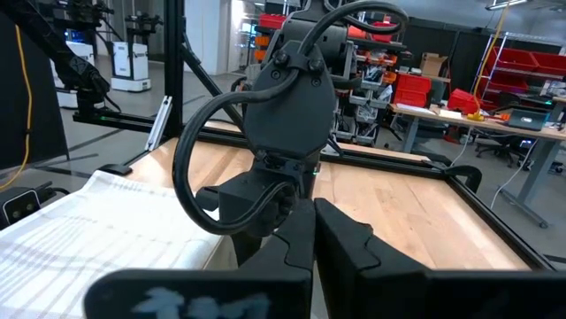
Could you estimate how far the surface at (468, 268) is from the camera in centimeters? 40.6
Work out whether the surface at (411, 201) or the surface at (18, 237) is the more distant one. surface at (411, 201)
Looking at this photo, what's the depth of the surface at (443, 70) in centimeters? 352.0
nearer the camera? the surface at (522, 127) or the surface at (293, 193) surface at (293, 193)
Tell me the distance from the viewpoint to the surface at (527, 229). Measure in centimeters. 216.6
